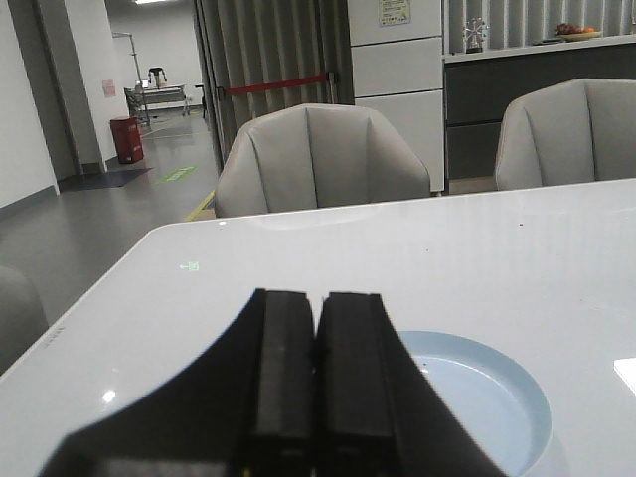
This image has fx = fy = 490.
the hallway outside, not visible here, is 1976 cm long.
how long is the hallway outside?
1976 cm
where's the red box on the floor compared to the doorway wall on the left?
the red box is on the floor next to the white wall on the left.
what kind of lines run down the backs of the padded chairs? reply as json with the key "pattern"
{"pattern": "vertical seams"}
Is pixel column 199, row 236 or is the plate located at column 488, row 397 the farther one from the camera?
Pixel column 199, row 236.
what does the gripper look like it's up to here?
reaching over a table
